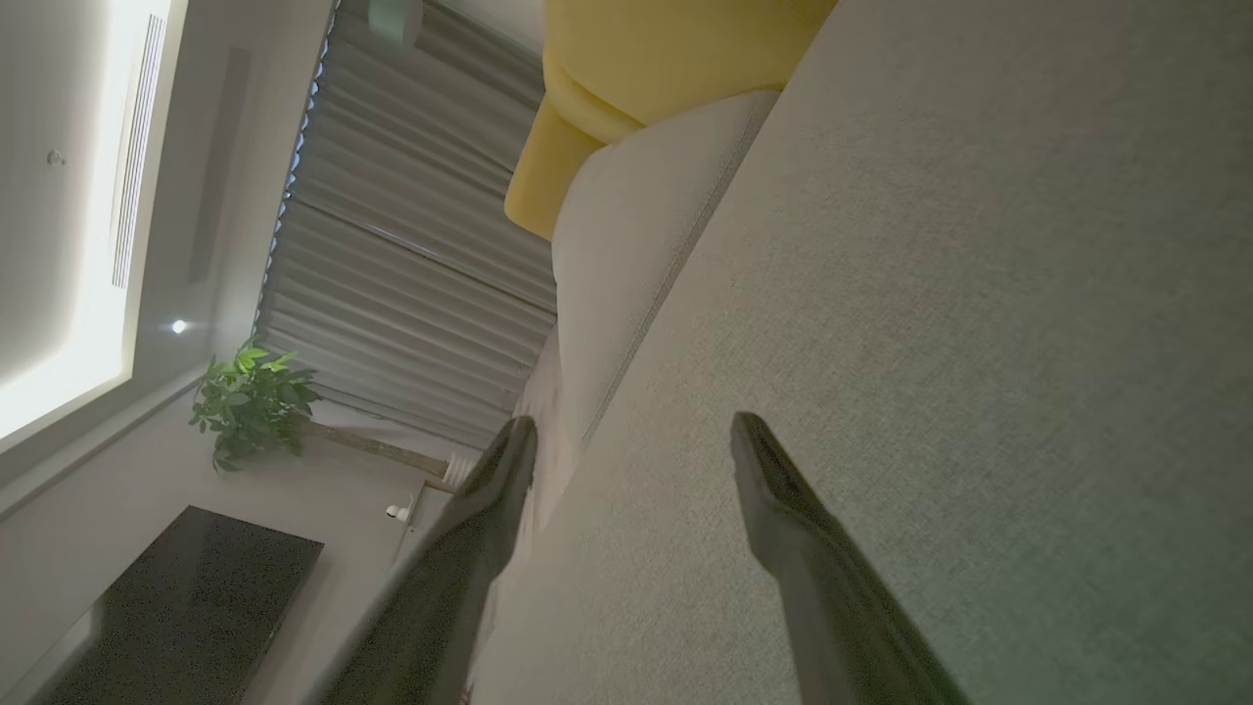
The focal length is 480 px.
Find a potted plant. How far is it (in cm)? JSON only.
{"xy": [251, 401], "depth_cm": 293.0}
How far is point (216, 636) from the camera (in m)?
2.04
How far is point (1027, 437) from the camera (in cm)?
12.9
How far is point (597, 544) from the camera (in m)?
0.34
